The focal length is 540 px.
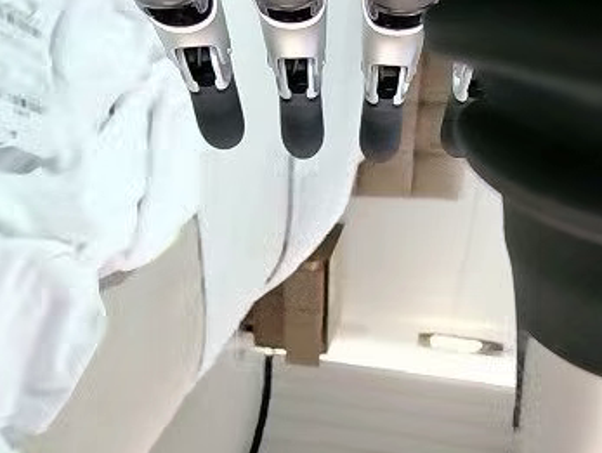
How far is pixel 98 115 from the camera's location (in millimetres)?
342

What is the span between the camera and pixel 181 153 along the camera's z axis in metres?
0.454

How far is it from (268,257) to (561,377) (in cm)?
88.3

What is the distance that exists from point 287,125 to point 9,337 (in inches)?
8.77

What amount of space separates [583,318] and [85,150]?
31.9 centimetres

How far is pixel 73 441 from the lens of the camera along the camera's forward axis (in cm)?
43.3

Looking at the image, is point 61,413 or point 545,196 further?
point 61,413

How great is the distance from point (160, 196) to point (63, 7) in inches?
5.87

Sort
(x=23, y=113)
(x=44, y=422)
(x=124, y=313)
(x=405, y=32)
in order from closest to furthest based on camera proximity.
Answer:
(x=405, y=32), (x=23, y=113), (x=44, y=422), (x=124, y=313)

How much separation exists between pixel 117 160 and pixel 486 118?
34.7cm

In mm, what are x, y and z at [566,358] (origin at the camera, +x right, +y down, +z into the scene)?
(30, 15, 58)

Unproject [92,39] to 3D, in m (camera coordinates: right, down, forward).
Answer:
(-0.120, -0.108, 0.333)

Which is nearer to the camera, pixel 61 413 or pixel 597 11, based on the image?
pixel 597 11

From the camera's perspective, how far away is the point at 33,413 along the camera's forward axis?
1.152ft

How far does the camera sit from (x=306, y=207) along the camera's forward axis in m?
1.065

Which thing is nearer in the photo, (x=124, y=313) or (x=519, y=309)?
(x=519, y=309)

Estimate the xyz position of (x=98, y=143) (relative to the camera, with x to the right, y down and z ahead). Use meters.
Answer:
(-0.127, -0.051, 0.355)

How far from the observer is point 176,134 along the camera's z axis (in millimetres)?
438

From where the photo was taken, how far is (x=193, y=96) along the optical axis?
0.163 meters

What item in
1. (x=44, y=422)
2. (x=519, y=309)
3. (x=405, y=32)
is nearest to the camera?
(x=519, y=309)

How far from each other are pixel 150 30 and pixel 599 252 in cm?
38.4

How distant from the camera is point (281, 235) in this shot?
1.006 meters

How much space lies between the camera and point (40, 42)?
0.301 meters
